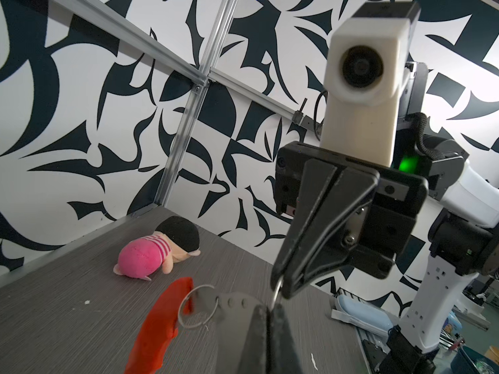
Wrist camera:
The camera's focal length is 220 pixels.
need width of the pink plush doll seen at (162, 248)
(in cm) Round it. About 9 cm
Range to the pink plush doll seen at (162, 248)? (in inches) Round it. About 19 in
